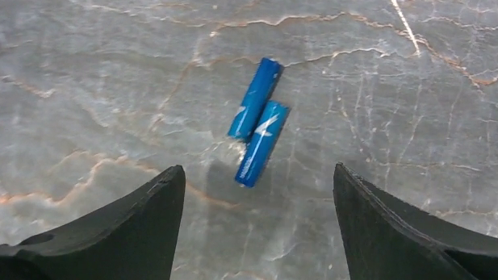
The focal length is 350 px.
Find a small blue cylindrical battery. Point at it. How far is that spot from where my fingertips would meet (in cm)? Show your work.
Where the fingertips would meet: pixel (258, 173), depth ~ 14.9 cm
Small blue cylindrical battery: pixel (266, 132), depth ~ 16.5 cm
Ahead = object depth - fingertip depth = 16.5 - 14.9 = 1.6 cm
Right of the fingertips ~ 0.4 cm
Down from the fingertips ~ -1.7 cm
Straight-line distance = sqrt(ahead**2 + right**2 + down**2) = sqrt(1.6**2 + 0.4**2 + (-1.7)**2) = 2.4 cm
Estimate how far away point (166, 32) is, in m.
0.185
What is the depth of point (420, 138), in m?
0.163
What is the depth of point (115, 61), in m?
0.190
